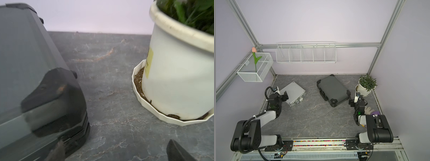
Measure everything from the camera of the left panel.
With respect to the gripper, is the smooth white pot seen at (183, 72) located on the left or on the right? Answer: Right
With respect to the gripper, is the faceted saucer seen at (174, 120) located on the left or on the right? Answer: Right
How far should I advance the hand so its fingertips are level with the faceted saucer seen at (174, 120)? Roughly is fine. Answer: 8 centimetres
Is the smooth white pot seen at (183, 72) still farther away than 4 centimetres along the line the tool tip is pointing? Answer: Yep
